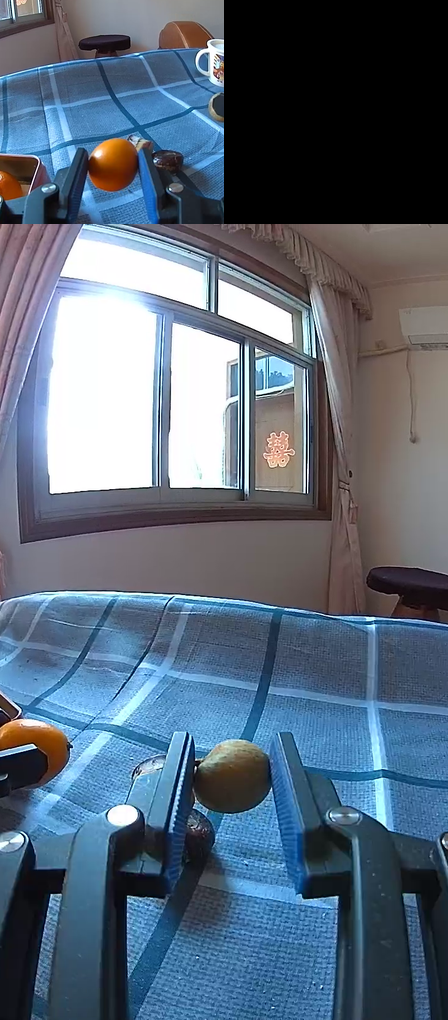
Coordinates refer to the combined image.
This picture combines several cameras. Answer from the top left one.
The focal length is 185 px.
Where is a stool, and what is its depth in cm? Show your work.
Pixel: (104, 43)
Endpoints: (79, 48), (130, 43)
Apparent size = sqrt((130 - 79)^2 + (48 - 43)^2) = 51 px
Actual size: about 57.8 cm
Distance = focal length * actual size / apparent size = 185 * 57.8 / 51 = 209.7 cm
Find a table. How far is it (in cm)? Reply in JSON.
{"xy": [88, 96], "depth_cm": 35.0}
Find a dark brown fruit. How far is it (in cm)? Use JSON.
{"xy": [167, 161], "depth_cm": 17.8}
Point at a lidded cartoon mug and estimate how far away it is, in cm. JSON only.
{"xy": [222, 66], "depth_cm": 36.3}
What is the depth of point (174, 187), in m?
0.078
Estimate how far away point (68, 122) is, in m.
0.284
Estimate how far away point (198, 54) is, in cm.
40.7
